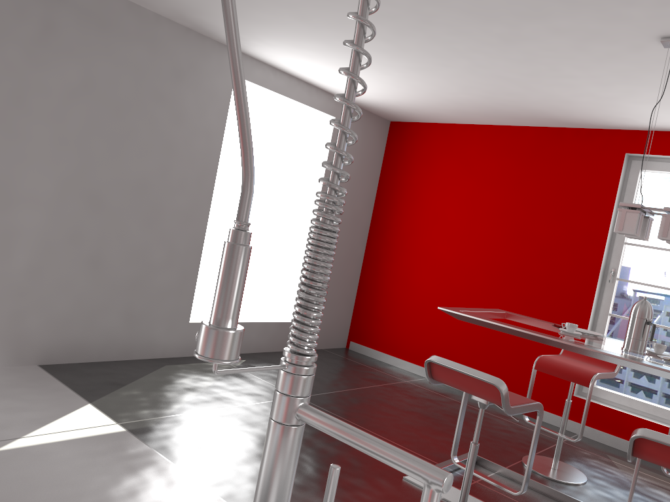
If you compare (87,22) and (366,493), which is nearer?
(366,493)

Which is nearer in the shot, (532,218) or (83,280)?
(83,280)

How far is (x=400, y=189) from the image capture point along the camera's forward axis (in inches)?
248

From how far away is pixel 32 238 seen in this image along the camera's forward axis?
3.83 meters

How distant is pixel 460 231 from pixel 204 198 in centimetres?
255

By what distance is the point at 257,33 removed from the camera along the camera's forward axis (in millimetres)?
4221

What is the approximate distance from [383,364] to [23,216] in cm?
373

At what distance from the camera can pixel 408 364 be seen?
6.02 m

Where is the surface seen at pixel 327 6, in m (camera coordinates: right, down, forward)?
(-0.04, -1.45, 3.43)

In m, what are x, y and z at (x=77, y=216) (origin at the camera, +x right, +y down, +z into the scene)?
(-1.79, -0.24, 4.03)

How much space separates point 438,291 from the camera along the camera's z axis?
5889 millimetres

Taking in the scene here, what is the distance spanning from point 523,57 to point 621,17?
33.2 inches

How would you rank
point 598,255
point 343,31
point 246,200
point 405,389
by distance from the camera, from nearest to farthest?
1. point 246,200
2. point 343,31
3. point 598,255
4. point 405,389

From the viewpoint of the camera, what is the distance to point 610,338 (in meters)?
3.34

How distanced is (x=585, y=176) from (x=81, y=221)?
4.11 metres

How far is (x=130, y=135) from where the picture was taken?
4.21 metres

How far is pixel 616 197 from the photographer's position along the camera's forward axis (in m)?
4.90

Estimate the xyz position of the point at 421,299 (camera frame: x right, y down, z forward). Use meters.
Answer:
(0.90, 0.50, 6.01)

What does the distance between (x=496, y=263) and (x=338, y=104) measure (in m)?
2.20

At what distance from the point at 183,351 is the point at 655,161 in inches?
168

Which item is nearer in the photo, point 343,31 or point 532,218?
point 343,31

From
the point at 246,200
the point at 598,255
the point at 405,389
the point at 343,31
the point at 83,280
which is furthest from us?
the point at 405,389

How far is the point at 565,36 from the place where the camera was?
10.5 feet
